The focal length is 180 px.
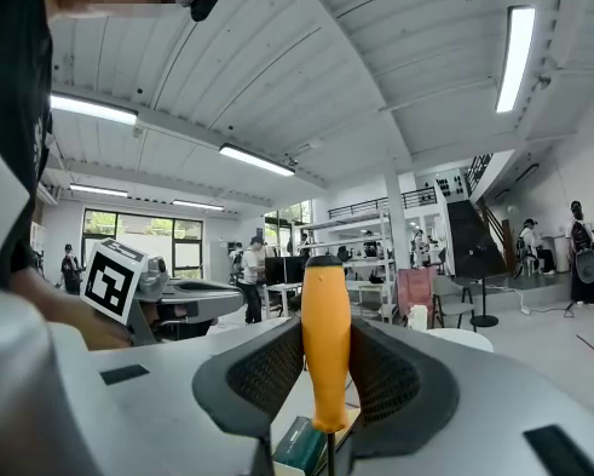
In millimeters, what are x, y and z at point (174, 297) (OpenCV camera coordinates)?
(-135, 64, 183)

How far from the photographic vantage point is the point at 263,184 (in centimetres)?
427.8

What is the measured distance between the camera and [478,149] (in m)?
1.956

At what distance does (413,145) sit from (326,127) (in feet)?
5.127

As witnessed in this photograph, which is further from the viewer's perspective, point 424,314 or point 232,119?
point 232,119

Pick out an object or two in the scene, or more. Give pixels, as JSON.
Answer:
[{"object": "screwdriver", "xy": [326, 326]}]

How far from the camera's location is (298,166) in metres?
3.416

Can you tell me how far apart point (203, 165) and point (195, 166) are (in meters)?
0.180

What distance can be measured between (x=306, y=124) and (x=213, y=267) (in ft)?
16.802

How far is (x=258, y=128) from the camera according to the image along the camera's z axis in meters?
2.276

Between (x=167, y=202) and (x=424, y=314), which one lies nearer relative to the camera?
(x=424, y=314)

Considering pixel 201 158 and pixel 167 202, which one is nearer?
pixel 201 158

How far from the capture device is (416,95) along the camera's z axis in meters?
1.465

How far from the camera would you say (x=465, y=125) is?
1728mm

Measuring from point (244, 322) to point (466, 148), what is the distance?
5252mm

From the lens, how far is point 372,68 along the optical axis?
126.0 cm

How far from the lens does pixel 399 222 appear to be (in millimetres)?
2919

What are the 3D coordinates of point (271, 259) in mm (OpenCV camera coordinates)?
(-432, 367, 3117)
